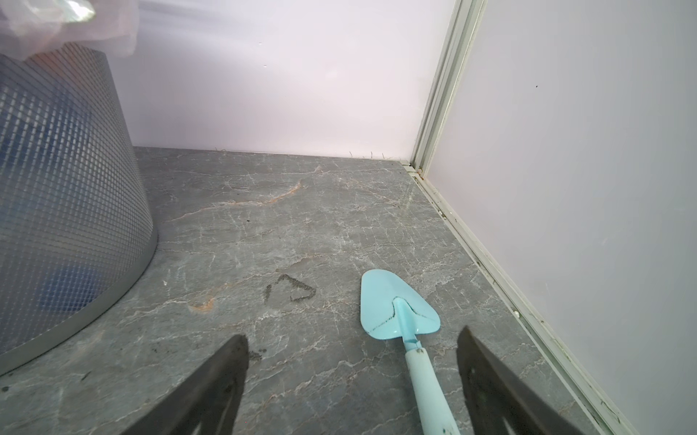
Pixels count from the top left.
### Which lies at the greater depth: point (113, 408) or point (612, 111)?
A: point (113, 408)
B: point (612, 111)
B

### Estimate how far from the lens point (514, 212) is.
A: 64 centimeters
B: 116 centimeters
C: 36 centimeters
C

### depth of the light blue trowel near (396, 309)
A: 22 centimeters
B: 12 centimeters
A

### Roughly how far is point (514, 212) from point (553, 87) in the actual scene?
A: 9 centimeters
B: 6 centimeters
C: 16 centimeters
C

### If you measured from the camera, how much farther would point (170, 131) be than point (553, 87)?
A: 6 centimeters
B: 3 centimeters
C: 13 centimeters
C

